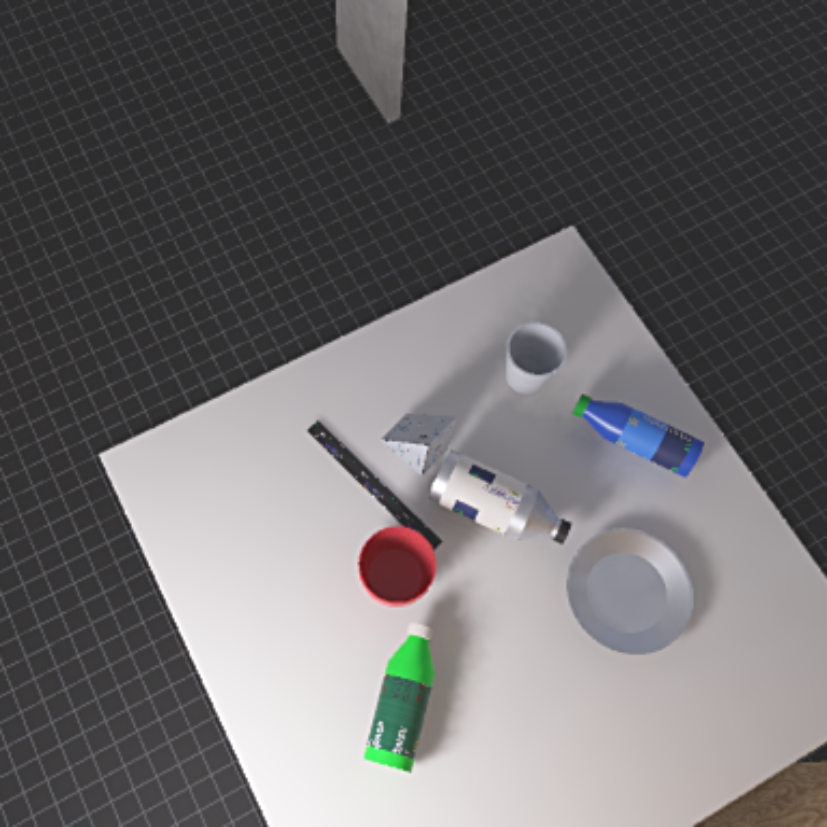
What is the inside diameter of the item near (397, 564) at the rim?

0.090 m

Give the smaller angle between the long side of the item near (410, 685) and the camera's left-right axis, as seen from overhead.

76°

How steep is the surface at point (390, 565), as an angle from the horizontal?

1°

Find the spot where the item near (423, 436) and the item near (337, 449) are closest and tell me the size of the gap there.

0.041 m

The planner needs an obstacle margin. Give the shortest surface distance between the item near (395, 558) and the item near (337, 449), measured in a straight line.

0.016 m

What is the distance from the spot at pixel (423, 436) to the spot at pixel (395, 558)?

0.163 m

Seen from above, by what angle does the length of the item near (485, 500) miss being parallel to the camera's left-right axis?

25°

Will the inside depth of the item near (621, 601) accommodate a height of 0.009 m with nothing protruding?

yes

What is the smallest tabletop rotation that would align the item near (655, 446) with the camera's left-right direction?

27°

